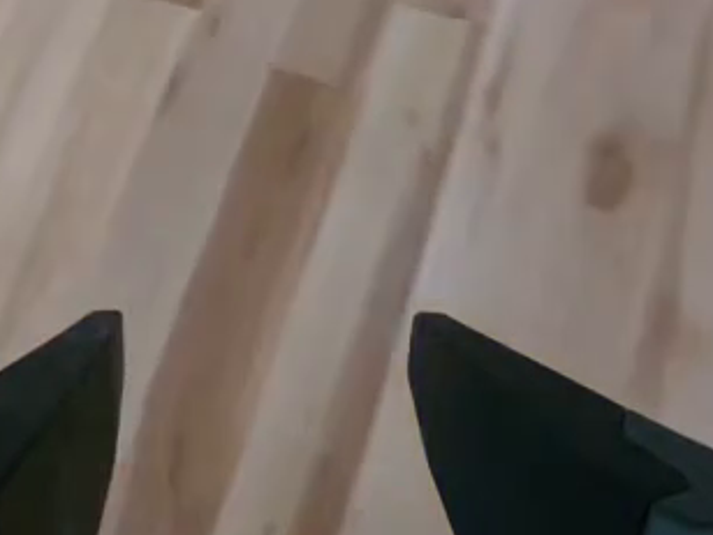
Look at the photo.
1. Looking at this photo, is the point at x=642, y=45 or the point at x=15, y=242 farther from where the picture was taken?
the point at x=642, y=45
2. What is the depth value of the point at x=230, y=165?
Roughly 322 mm from the viewpoint.
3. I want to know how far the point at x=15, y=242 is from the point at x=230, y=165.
Somewhere around 99 mm.
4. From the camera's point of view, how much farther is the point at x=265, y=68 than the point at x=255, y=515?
Roughly 54 mm.
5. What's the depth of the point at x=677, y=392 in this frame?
About 311 mm from the camera.
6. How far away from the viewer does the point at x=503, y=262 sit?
Somewhere near 320 mm.
